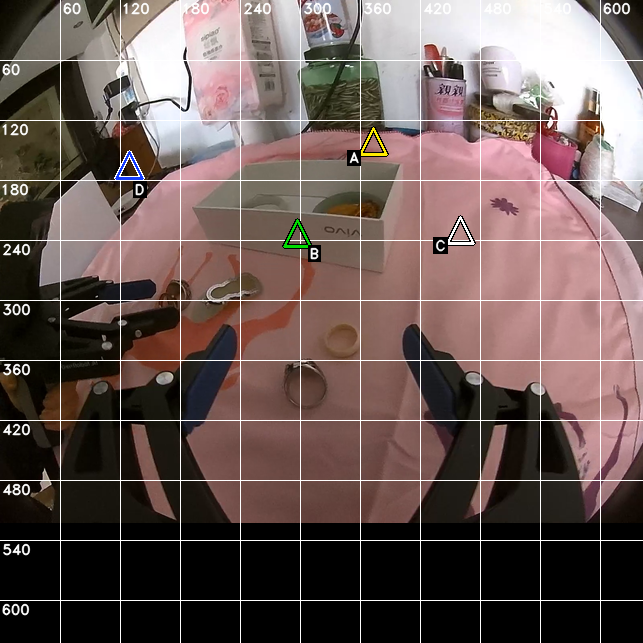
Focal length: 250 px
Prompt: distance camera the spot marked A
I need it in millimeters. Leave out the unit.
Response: 299

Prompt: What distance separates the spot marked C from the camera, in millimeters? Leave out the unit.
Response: 189

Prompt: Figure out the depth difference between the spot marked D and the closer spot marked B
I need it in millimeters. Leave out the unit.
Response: 1548

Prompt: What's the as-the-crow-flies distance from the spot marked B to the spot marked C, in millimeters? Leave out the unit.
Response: 140

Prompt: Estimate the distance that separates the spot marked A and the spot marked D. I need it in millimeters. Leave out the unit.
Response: 2519

